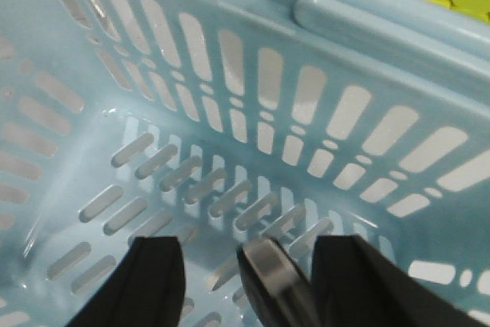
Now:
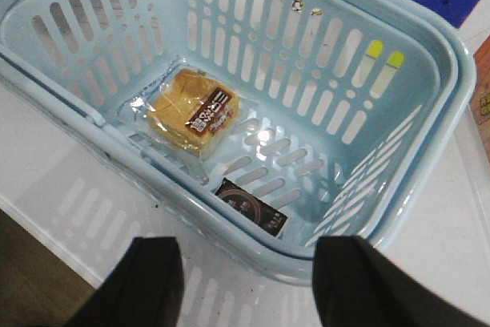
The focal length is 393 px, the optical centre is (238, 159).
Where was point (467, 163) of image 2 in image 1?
out of view
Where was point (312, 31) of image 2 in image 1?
[310, 95]
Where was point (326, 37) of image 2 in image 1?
[339, 106]
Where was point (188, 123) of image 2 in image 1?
hidden
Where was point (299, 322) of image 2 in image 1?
out of view
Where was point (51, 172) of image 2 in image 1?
out of view
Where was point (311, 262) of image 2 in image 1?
out of view
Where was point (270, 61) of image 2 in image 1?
[246, 118]
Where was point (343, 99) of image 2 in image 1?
[386, 177]
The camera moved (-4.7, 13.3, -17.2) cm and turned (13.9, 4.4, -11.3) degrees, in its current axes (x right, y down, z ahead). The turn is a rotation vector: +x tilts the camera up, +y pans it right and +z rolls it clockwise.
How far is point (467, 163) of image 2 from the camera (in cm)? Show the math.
Match in image 1: out of view, so can't triangulate
Depth by eye ≈ 45.5 cm
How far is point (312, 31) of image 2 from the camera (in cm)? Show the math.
Match in image 1: (310, 95)
Lens distortion: small
Corrected for the turn = (310, 95) rotated by (-13.9, -4.4, 11.3) degrees = (280, 203)
Shift in y = 203 − 31 = 172 px
Pixels from centre = 203 − 159 = 44 px
Depth = (focal length × move down − pixels from centre × move ahead) / shift = (393 × 13.3 − 44 × (-17.2)) / 172 = (5226.9 − (-756.8)) / 172 = 5983.7 / 172 = 34.8 cm
